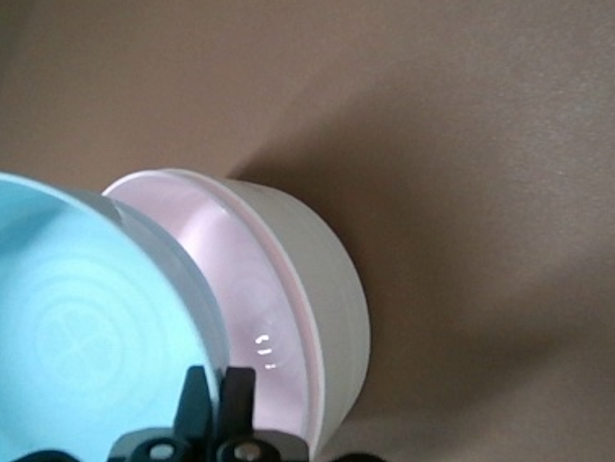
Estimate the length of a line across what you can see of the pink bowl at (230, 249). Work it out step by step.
Physical size: about 9.5 cm
Opposite edges: (193, 173), (349, 409)
Size in pixels = sqrt((349 - 193)^2 + (409 - 173)^2) = 283 px
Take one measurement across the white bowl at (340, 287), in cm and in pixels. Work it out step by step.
Physical size: about 9.5 cm
Opposite edges: (192, 173), (349, 408)
Size in pixels = sqrt((349 - 192)^2 + (408 - 173)^2) = 283 px
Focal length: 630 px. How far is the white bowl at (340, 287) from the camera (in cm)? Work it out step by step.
Distance = focal length * physical size / size in pixels = 630 * 9.5 / 283 = 21.1 cm
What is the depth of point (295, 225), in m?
0.213
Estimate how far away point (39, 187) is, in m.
0.149
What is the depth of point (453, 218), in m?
0.204
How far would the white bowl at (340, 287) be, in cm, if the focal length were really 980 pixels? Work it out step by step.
Distance = focal length * physical size / size in pixels = 980 * 9.5 / 283 = 32.9 cm
